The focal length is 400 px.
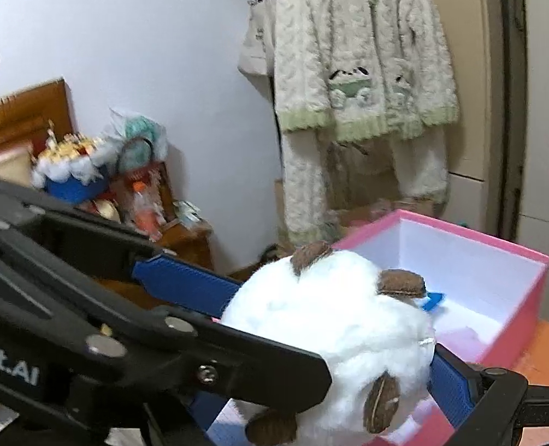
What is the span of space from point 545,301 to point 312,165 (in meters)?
0.811

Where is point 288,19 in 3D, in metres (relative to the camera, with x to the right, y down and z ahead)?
(0.020, -0.502, 0.919)

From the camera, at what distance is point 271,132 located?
65.81 inches

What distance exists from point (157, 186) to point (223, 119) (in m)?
0.444

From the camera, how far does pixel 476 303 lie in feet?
1.463

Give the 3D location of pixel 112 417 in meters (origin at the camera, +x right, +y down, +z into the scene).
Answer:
(-0.032, 0.035, 0.066)

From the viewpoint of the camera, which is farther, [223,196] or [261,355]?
[223,196]

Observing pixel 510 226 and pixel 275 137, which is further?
pixel 275 137

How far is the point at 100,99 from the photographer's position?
1284 millimetres

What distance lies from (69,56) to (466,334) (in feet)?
4.561

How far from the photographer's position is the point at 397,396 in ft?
0.367

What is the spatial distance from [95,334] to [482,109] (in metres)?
1.305

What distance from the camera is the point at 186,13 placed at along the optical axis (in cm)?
133.8

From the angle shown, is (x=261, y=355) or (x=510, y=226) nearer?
(x=261, y=355)

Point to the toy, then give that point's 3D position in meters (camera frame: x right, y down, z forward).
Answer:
[336, 336], at (0.018, 0.033, 0.114)

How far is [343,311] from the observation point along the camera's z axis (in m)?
0.118

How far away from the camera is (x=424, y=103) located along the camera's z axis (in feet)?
3.586

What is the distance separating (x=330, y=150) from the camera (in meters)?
1.607
